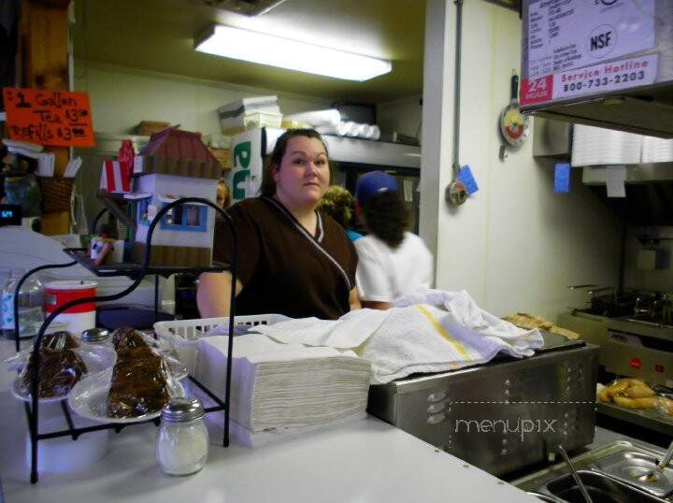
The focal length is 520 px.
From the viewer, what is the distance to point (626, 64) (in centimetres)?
67

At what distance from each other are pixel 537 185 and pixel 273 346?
2227mm

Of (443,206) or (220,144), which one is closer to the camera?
(443,206)

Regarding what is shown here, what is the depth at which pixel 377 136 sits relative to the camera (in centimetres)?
403

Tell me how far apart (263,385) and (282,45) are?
2.87 metres

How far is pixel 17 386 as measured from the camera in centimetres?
79

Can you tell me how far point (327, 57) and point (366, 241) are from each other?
1967 mm

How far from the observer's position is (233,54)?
135 inches

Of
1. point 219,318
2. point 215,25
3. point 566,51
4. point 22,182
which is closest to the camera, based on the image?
point 566,51

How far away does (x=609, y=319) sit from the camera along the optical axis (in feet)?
8.68

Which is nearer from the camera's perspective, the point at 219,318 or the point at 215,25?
the point at 219,318

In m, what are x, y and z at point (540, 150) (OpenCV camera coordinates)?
(1.05, -0.52, 2.68)

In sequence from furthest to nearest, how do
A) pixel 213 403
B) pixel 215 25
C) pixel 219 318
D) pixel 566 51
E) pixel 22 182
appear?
pixel 215 25 → pixel 22 182 → pixel 219 318 → pixel 213 403 → pixel 566 51

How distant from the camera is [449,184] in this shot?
7.73 ft

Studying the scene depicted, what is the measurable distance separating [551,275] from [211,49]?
2499 millimetres

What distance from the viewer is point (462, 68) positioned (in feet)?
7.73

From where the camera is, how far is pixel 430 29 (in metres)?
2.38

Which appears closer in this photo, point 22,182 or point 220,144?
point 22,182

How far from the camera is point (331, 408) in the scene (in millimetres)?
888

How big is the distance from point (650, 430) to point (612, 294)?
4.10 ft

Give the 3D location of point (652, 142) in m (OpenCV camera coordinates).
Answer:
(1.44, -0.49, 2.37)

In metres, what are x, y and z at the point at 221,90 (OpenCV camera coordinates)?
(-0.98, -1.38, 4.47)

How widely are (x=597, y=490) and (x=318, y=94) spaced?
420cm
